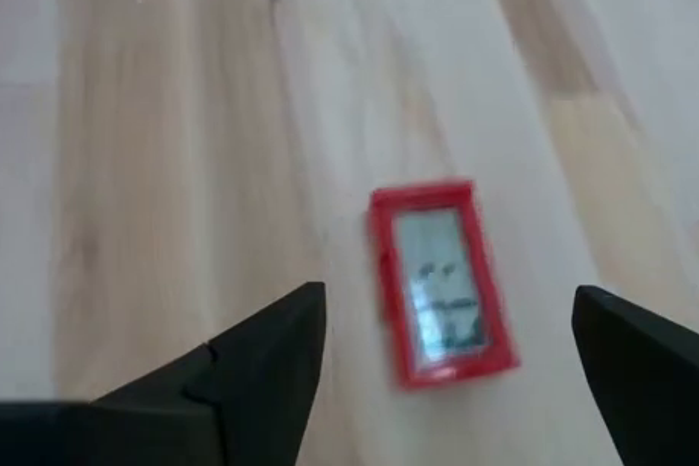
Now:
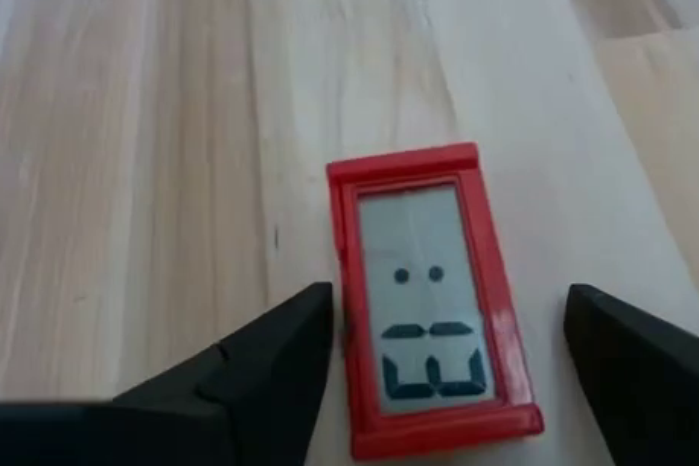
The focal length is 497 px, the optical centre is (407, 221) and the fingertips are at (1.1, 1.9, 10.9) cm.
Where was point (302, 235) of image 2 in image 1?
[341, 237]
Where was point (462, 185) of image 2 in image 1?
[461, 208]
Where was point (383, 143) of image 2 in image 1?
[397, 169]
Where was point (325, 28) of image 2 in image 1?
[344, 68]
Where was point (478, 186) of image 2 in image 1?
[472, 209]
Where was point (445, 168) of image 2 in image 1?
[450, 196]
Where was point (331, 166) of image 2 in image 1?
[375, 193]
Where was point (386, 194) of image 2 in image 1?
[411, 213]
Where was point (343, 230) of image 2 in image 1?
[386, 239]
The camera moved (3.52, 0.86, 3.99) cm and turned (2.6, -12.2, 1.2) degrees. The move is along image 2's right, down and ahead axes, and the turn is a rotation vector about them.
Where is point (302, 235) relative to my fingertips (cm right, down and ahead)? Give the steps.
Same point in image 1: (341, 237)
Lens distortion: small
Corrected for the turn = (341, 237) rotated by (-2.6, 12.2, -1.2) degrees = (448, 260)
Disparity in x = 448 - 302 = 146 px
Pixels from centre = 448 - 407 = 41 px
Depth = (focal length * move right - pixels from centre * move ahead) / disparity = (497 * 3.52 - 41 * 3.99) / 146 = (1749.44 - 163.59) / 146 = 1585.85 / 146 = 10.9 cm
Right of the camera = (x - centre x) * depth / focal length = (302 - 407) * 10.9 / 497 = -2.3 cm
Down from the camera = (y - centre y) * depth / focal length = (235 - 221) * 10.9 / 497 = 0.3 cm
Offset = (right, down, depth) - fingertips = (-2.3, 0.3, 10.9) - (1.1, 1.9, 10.9) = (-3.4, -1.6, 0.0) cm
Is that point where the fingertips would close? maybe
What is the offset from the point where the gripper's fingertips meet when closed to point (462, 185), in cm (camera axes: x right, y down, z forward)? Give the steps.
Same point in image 1: (461, 208)
Lens distortion: small
Corrected for the turn = (461, 208) rotated by (-2.6, 12.2, -1.2) degrees = (572, 228)
Disparity in x = 572 - 462 = 110 px
Pixels from centre = 572 - 407 = 165 px
Depth = (focal length * move right - pixels from centre * move ahead) / disparity = (497 * 3.52 - 165 * 3.99) / 110 = (1749.44 - 658.35) / 110 = 1091.09 / 110 = 9.9 cm
Right of the camera = (x - centre x) * depth / focal length = (462 - 407) * 9.9 / 497 = 1.1 cm
Down from the camera = (y - centre y) * depth / focal length = (185 - 221) * 9.9 / 497 = -0.7 cm
Offset = (right, down, depth) - fingertips = (1.1, -0.7, 9.9) - (1.1, 1.9, 10.9) = (0.0, -2.6, -1.0) cm
Is that point where the fingertips would close? no
